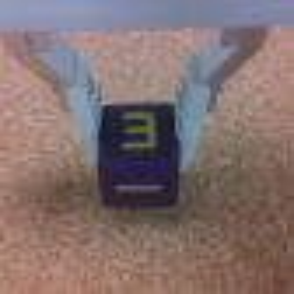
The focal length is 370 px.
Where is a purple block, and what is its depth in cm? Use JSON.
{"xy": [138, 166], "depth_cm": 16.0}
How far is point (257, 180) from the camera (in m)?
0.206
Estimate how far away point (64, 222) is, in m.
0.193
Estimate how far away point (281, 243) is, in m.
0.182
